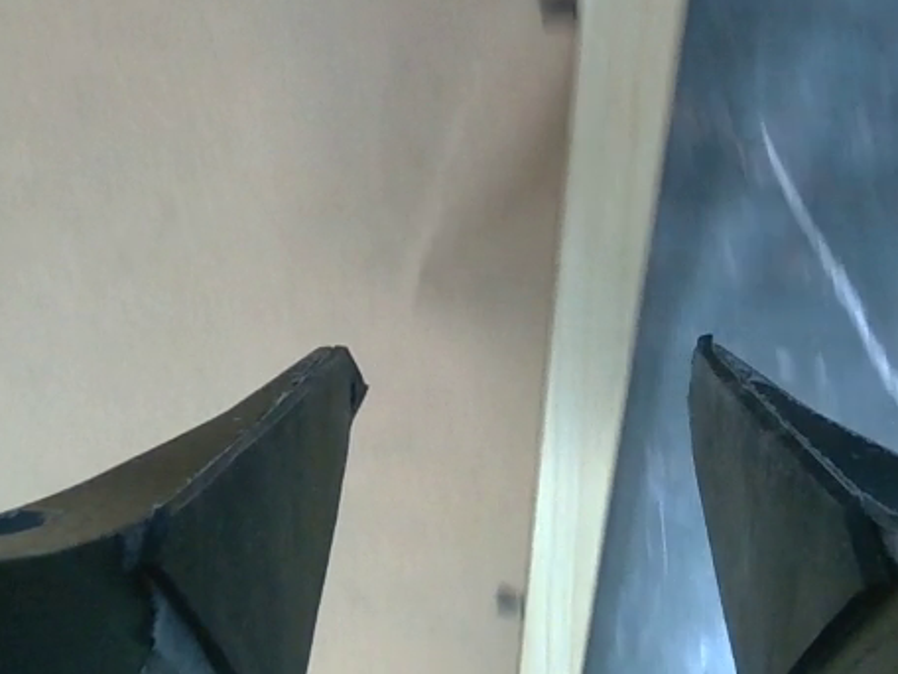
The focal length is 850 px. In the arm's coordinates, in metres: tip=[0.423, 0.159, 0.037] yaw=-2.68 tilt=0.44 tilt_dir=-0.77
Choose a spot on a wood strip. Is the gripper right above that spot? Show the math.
Wood strip: pixel (597, 343)
Spot straight below the gripper: (538, 297)
Gap right in the image ≈ 0.012 m
Gap up in the image ≈ -0.009 m
Image right, in the arm's axes = (cos(yaw), sin(yaw)) = (cos(-2.68), sin(-2.68)) = (-0.895, -0.445)
Image up, in the arm's axes = (-sin(yaw), cos(yaw)) = (0.445, -0.895)
Move = gap right × image right + gap up × image up = 0.012 × (-0.895, -0.445) + (-0.009) × (0.445, -0.895) = (-0.015, 0.003) m
Target = tip + move = (0.423, 0.159) + (-0.015, 0.003) = (0.408, 0.162) m
Distance to move = √((-0.015)² + 0.003²) = 0.015 m
Lined up (within 0.02 m)? 0.015 < 0.02, so yes
